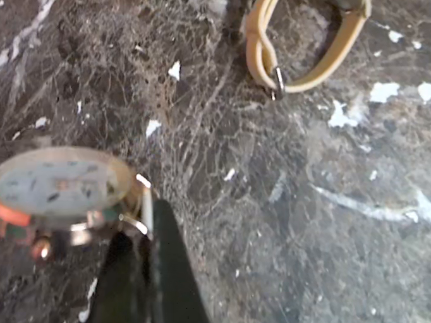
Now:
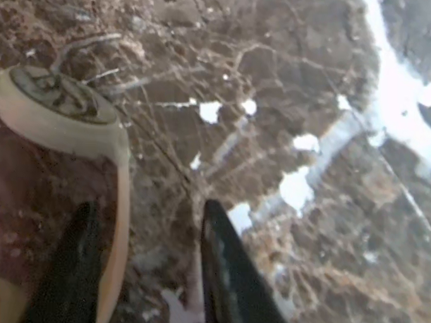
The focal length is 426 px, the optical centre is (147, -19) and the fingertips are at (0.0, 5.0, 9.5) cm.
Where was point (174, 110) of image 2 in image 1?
[375, 25]
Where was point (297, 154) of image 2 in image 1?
out of view
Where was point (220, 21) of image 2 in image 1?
[416, 2]
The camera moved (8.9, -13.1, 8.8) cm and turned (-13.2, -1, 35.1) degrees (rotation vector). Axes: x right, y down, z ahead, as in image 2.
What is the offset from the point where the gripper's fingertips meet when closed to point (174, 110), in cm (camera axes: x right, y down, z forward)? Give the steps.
In image 1: (375, 25)
Lens distortion: small
Corrected for the turn = (375, 25) rotated by (13.2, 1, -35.1) degrees = (347, -217)
Shift in y = -217 − 110 = -327 px
Pixels from centre = -217 − (-19) = -198 px
Depth = (focal length × move down − pixels from centre × move ahead) ÷ shift = (426 × (-13.1) − (-198) × 8.8) ÷ (-327) = (-5580.6 − (-1742.4)) ÷ (-327) = -3838.2 ÷ (-327) = 11.7 cm
Right of the camera ≈ 0.7 cm
Down from the camera ≈ 3.3 cm
From the fingertips = (right, down, depth) − fingertips = (0.7, 3.3, 11.7) − (0.0, 5.0, 9.5) = (0.7, -1.7, 2.2) cm
Between the fingers? no
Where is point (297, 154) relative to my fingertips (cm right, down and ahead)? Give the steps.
In image 1: out of view, so can't triangulate
Depth by eye ≈ 10.9 cm
Right of the camera ≈ 3.9 cm
Down from the camera ≈ 4.1 cm
From the fingertips = (right, down, depth) − fingertips = (3.9, 4.1, 10.9) − (0.0, 5.0, 9.5) = (3.9, -0.9, 1.4) cm
Between the fingers? no
